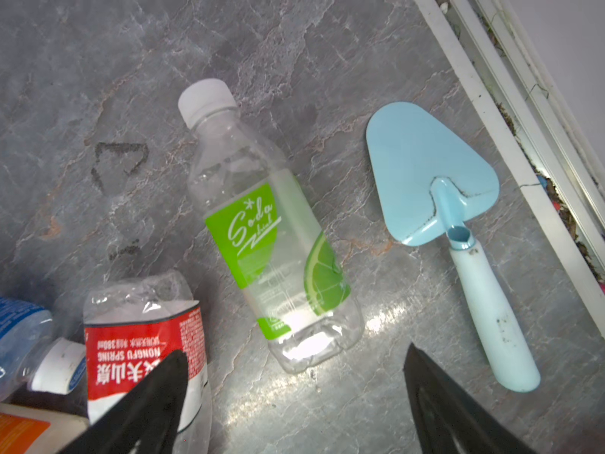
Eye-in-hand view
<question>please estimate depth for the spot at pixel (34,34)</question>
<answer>approximately 178mm</answer>
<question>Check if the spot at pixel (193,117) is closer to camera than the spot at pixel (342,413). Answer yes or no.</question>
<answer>yes</answer>
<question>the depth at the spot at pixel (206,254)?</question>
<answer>approximately 194mm</answer>
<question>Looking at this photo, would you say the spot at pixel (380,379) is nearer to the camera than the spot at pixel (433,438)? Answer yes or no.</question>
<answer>no</answer>
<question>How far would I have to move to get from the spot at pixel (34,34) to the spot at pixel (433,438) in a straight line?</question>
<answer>approximately 322mm</answer>
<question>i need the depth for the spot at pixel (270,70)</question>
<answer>approximately 177mm</answer>
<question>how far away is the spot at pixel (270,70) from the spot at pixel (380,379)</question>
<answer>approximately 230mm</answer>
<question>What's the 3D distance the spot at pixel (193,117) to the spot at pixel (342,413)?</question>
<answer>approximately 225mm</answer>
